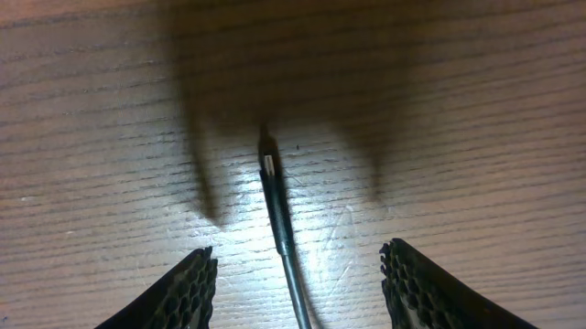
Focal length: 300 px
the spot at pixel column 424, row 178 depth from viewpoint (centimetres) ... 10
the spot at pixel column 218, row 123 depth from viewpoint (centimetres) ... 9
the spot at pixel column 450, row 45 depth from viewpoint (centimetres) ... 9
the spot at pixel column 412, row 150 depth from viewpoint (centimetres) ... 10
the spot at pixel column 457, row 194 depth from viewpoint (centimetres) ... 11
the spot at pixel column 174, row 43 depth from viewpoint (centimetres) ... 8
